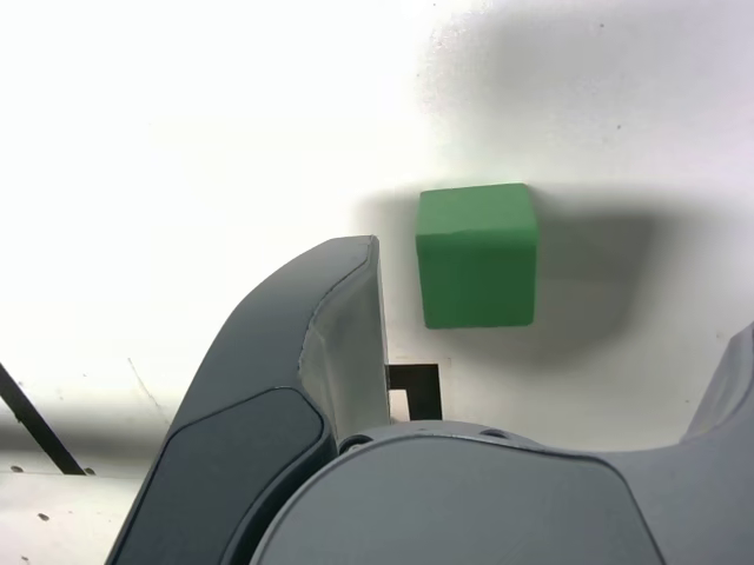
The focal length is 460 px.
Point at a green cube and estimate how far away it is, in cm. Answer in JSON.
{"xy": [477, 256], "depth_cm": 15.0}
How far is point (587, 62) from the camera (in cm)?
15.2
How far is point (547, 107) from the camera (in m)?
0.16
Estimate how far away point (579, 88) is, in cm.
15.7
